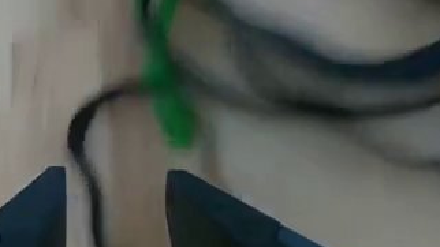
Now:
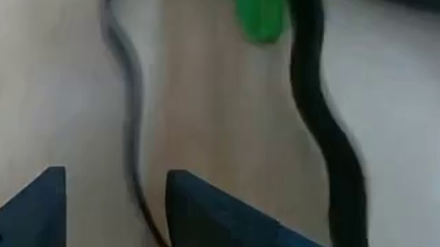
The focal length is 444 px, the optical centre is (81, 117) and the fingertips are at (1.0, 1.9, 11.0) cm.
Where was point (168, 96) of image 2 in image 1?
[121, 193]
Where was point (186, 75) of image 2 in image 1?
[132, 179]
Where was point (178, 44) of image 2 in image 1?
[125, 158]
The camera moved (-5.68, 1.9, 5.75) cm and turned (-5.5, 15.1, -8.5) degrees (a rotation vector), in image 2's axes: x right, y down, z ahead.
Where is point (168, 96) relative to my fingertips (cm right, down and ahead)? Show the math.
Match in image 1: (121, 193)
Lens distortion: small
With the camera's turn undone = (121, 193) rotated by (5.5, -15.1, 8.5) degrees = (-5, 147)
Shift in x = -5 - 168 = -173 px
Pixels from centre = -5 - 81 = -86 px
Depth = (focal length * move right - pixels from centre * move ahead) / shift = (444 * (-5.68) - (-86) * 5.75) / (-173) = (-2521.92 - (-494.5)) / (-173) = -2027.42 / (-173) = 11.7 cm
Right of the camera = (x - centre x) * depth / focal length = (168 - 81) * 11.7 / 444 = 2.3 cm
Down from the camera = (y - centre y) * depth / focal length = (96 - 117) * 11.7 / 444 = -0.6 cm
From the fingertips = (right, down, depth) - fingertips = (2.3, -0.6, 11.7) - (1.0, 1.9, 11.0) = (1.3, -2.5, 0.7) cm
Is that point where the fingertips would close? no
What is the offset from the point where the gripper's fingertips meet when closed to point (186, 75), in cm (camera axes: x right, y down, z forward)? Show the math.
Match in image 1: (132, 179)
Lens distortion: small
With the camera's turn undone = (132, 179) rotated by (5.5, -15.1, 8.5) degrees = (8, 134)
Shift in x = 8 - 186 = -178 px
Pixels from centre = 8 - 81 = -73 px
Depth = (focal length * move right - pixels from centre * move ahead) / shift = (444 * (-5.68) - (-73) * 5.75) / (-178) = (-2521.92 - (-419.75)) / (-178) = -2102.17 / (-178) = 11.8 cm
Right of the camera = (x - centre x) * depth / focal length = (186 - 81) * 11.8 / 444 = 2.8 cm
Down from the camera = (y - centre y) * depth / focal length = (75 - 117) * 11.8 / 444 = -1.1 cm
From the fingertips = (right, down, depth) - fingertips = (2.8, -1.1, 11.8) - (1.0, 1.9, 11.0) = (1.8, -3.0, 0.8) cm
Is that point where the fingertips would close? no
